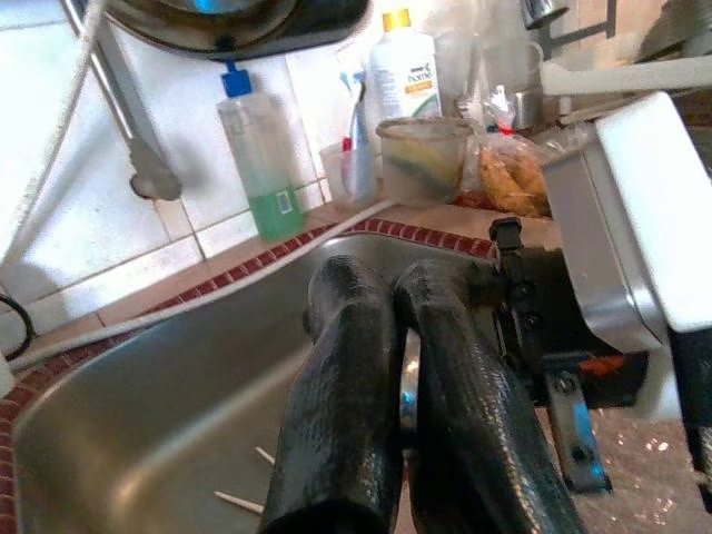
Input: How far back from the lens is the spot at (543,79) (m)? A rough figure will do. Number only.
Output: 0.78
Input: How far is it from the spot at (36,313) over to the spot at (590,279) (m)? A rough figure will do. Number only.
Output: 0.52
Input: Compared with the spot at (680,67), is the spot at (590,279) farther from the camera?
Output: no
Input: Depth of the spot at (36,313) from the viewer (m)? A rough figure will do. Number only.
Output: 0.45
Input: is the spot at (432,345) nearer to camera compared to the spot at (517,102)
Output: yes
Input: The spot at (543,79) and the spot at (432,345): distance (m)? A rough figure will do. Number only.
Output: 0.84
